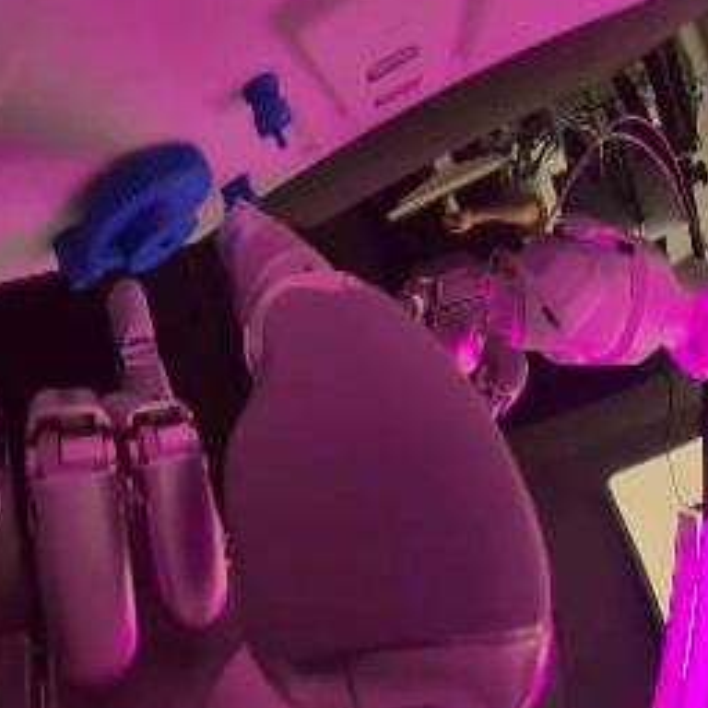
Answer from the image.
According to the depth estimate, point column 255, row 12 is 8 centimetres from the camera.
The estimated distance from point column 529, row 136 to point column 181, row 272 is 131 centimetres.
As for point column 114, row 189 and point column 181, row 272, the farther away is point column 181, row 272.
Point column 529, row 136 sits 130 centimetres from the camera.
